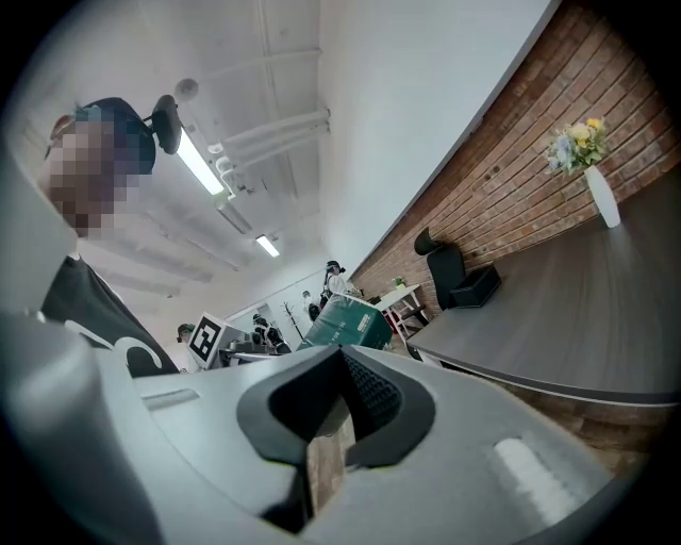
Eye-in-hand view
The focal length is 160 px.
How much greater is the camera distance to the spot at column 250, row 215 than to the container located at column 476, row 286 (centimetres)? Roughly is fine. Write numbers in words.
one hundred seventy centimetres

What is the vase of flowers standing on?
A dark grey table

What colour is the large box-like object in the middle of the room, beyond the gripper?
Green

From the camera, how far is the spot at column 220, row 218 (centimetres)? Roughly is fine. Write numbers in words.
two hundred fifty-one centimetres

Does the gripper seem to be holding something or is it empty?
It looks empty

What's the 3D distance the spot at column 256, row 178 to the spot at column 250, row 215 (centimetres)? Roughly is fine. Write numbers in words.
fifty-nine centimetres

